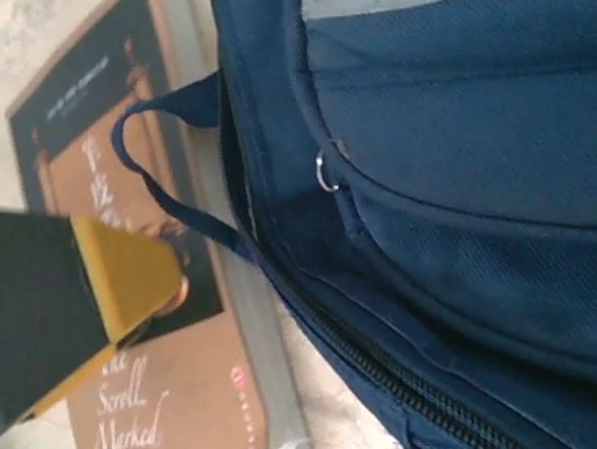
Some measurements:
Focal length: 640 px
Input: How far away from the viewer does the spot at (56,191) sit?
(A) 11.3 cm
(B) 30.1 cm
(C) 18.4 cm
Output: B
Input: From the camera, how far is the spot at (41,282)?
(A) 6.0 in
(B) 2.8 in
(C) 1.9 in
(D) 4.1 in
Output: A
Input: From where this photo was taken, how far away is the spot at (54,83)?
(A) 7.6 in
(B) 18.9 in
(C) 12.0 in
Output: C
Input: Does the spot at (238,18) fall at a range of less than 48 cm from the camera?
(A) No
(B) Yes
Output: B
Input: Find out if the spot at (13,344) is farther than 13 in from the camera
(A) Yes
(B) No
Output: B
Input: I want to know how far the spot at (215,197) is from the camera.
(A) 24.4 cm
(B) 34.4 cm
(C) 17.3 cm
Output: A
